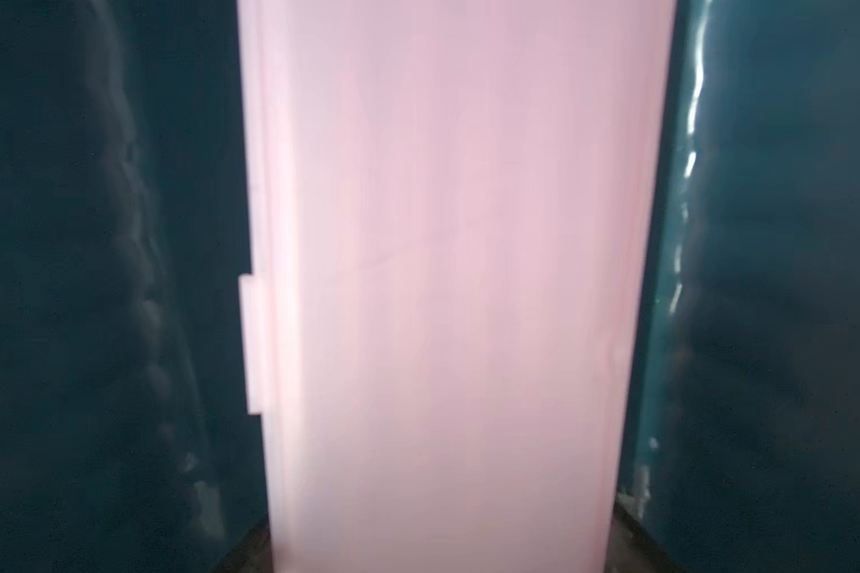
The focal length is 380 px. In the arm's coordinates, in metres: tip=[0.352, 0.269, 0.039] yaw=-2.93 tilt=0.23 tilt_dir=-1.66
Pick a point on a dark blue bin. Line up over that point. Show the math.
Dark blue bin: at (21, 276)
Where the gripper would land: (446, 529)
Offset right in the picture: about -0.079 m
Offset up in the picture: about 0.061 m
Picture right, in the arm's axes = (cos(yaw), sin(yaw)) = (cos(-2.93), sin(-2.93)) = (-0.978, -0.210)
Picture up, in the arm's axes = (-sin(yaw), cos(yaw)) = (0.210, -0.978)
Move = offset right * picture right + offset up * picture up = -0.079 * (-0.978, -0.210) + 0.061 * (0.210, -0.978) = (0.090, -0.043) m
Target = tip + move = (0.352, 0.269) + (0.090, -0.043) = (0.442, 0.226) m
Length of the move = sqrt(0.090^2 + (-0.043)^2) = 0.100 m
Lined up before moving (within 0.02 m)? 0.100 >= 0.02, so no
